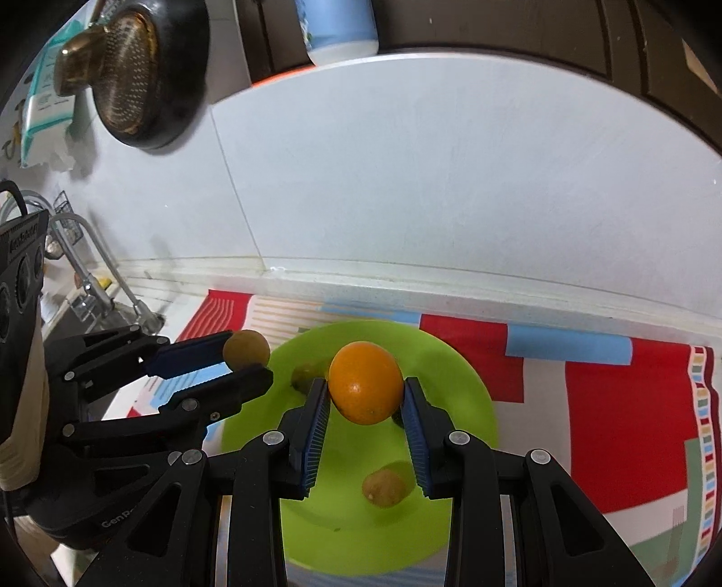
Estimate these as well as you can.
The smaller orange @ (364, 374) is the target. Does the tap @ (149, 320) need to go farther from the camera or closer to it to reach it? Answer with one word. closer
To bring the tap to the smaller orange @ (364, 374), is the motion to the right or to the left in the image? right
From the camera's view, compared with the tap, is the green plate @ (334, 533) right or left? right
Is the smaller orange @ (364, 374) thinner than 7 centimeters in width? yes
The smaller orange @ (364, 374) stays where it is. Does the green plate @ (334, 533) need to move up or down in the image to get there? up
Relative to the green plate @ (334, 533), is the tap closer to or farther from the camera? farther
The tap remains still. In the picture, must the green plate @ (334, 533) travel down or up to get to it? up
